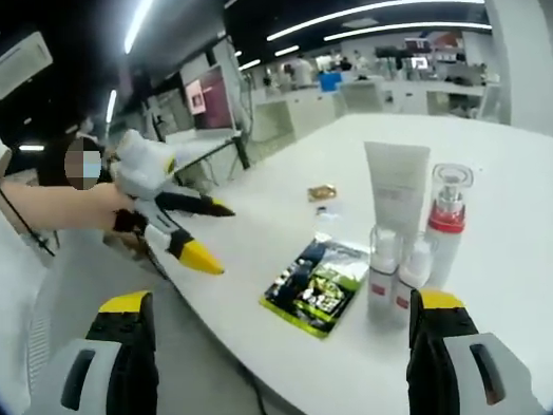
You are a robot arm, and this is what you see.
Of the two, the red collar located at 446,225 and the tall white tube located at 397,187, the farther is the tall white tube.
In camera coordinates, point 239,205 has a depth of 56.4cm.
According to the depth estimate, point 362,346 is 20.0cm from the camera.
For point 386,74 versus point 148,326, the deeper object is point 386,74.
